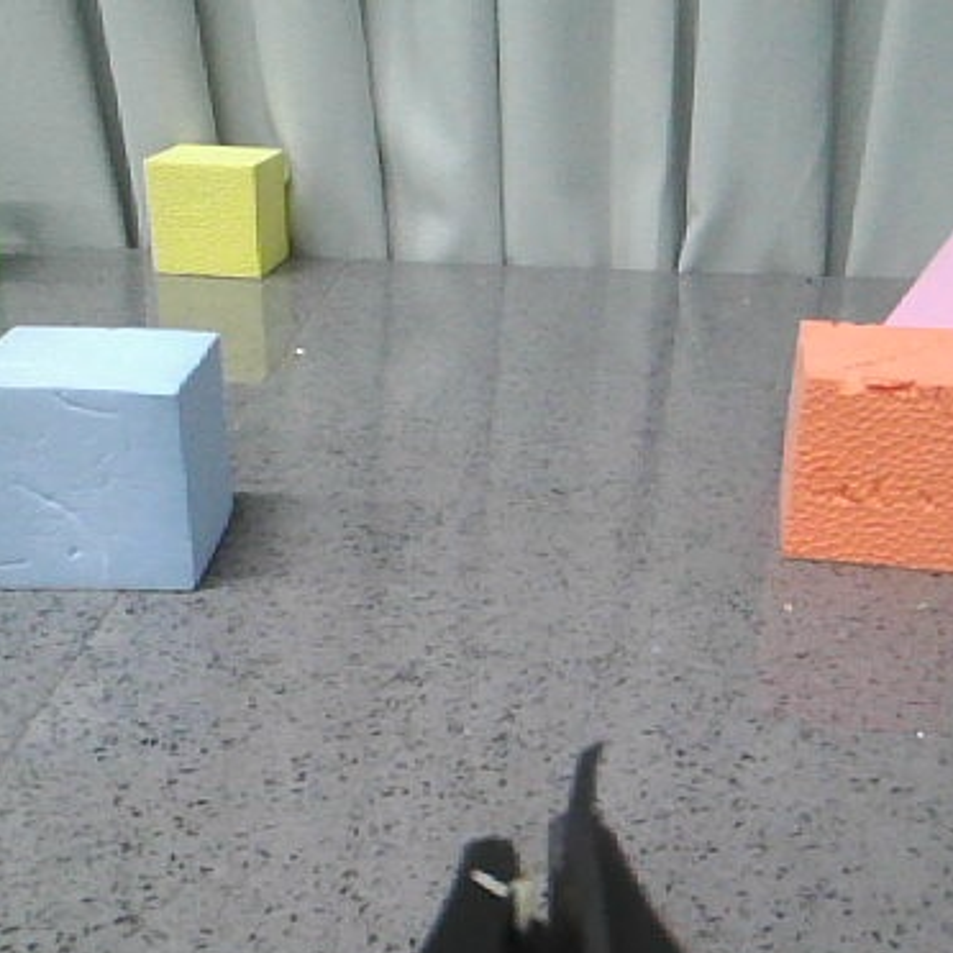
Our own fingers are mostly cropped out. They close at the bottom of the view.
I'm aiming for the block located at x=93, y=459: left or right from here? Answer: Left.
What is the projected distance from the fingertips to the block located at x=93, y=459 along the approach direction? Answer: 231 millimeters.
